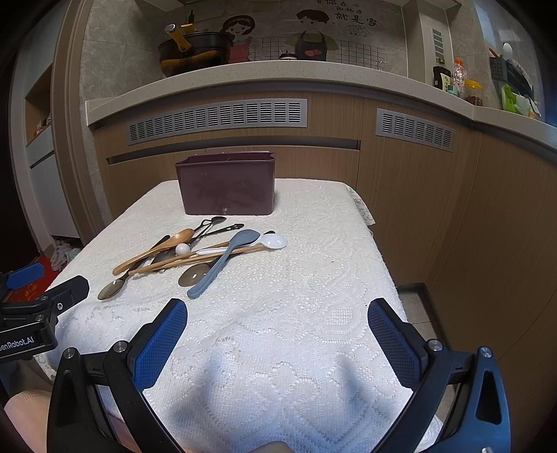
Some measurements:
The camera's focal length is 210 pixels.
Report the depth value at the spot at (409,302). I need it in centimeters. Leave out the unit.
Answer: 80.3
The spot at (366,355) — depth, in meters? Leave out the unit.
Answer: 0.164
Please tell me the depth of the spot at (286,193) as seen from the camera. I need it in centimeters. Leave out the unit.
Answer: 48.8
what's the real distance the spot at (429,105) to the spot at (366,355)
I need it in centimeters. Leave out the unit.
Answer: 66.2
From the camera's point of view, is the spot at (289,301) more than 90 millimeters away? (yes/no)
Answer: Yes.
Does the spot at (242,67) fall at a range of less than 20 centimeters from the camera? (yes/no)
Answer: No.
